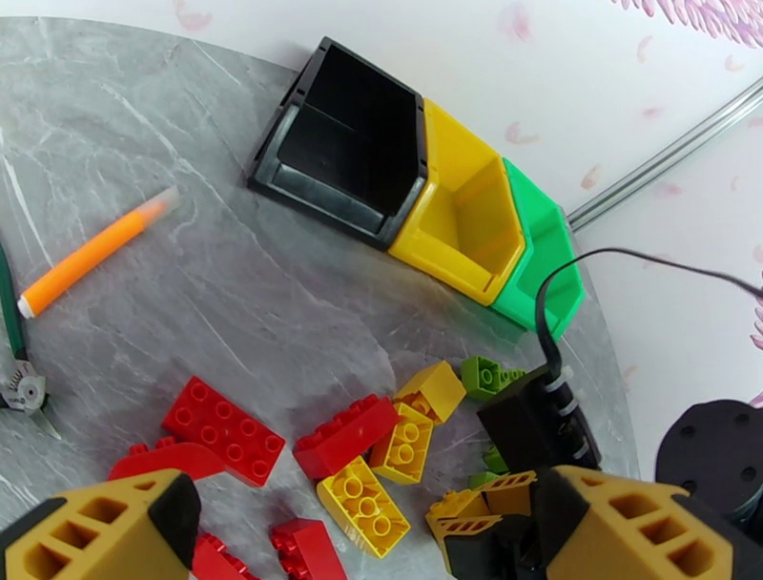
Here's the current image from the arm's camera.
Q: How far are the pincers' tips from the orange pen, in centimeters?
A: 20.3 cm
Q: What's the horizontal offset of the yellow bin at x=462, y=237 from the tool tip in this view, in centimeters?
A: 9.9 cm to the right
Q: Robot, how far forward along the tool axis is the yellow bin from your fingertips, in centimeters?
A: 34.8 cm
